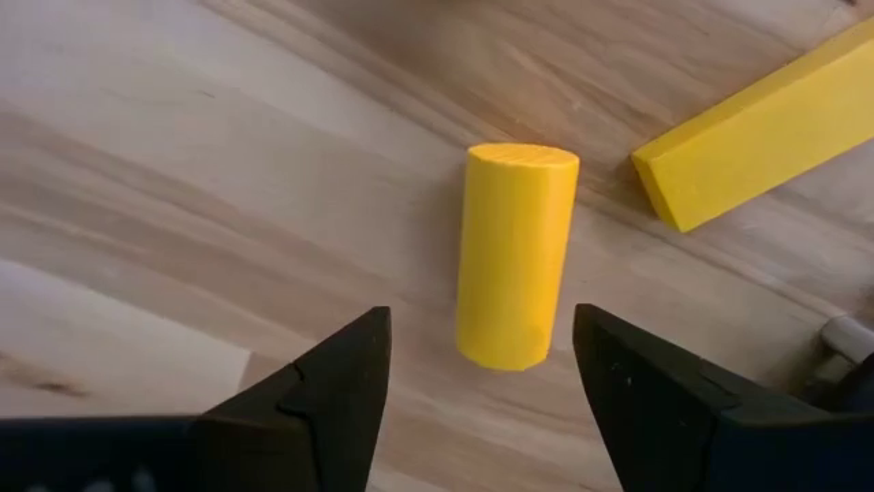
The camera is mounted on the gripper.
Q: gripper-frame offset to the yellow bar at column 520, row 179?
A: 0.7 cm right; 3.4 cm up; 0.9 cm forward.
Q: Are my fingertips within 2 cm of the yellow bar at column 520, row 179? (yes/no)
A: No.
